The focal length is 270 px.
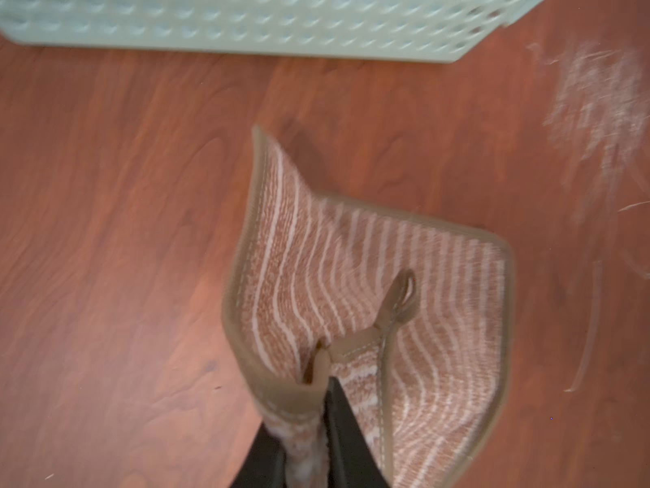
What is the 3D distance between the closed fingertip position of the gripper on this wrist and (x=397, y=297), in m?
0.14

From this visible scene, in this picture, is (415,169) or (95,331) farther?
(415,169)

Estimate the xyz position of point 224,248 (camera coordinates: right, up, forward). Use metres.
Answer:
(-0.070, -0.003, 0.187)

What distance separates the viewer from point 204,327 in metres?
0.18

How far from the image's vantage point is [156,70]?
18.1 cm

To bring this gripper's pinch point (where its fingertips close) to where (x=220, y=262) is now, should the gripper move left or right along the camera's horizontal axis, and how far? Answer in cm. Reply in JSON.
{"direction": "left", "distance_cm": 6.9}

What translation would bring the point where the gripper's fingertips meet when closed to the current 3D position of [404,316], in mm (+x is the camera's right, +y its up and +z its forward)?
(64, -3, 120)

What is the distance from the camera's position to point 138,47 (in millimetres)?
173

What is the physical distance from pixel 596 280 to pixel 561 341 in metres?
0.07

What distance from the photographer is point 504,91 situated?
248 millimetres

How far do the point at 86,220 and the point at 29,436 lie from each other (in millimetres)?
123

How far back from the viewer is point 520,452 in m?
0.24

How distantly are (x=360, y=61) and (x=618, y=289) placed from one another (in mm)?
313

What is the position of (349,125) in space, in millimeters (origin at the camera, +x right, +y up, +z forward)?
(18, 86, 213)

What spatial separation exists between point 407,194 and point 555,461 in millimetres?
252

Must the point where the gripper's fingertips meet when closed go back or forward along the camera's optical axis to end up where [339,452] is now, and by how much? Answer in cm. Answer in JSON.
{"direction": "back", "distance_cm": 3.1}

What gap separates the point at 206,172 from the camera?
7.34 inches

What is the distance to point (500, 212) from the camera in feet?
0.80

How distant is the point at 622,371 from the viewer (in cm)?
26.8

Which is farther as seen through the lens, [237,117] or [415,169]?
[415,169]

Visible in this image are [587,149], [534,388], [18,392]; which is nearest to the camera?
[18,392]

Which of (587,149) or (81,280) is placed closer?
(81,280)

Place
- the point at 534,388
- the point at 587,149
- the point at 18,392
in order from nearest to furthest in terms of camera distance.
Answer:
the point at 18,392, the point at 534,388, the point at 587,149

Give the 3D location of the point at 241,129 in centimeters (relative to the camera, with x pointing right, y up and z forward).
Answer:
(-6.0, 7.6, 19.3)

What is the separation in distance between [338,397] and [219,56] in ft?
0.71

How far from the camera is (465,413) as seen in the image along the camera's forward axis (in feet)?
0.74

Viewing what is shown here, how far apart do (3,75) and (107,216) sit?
10.0cm
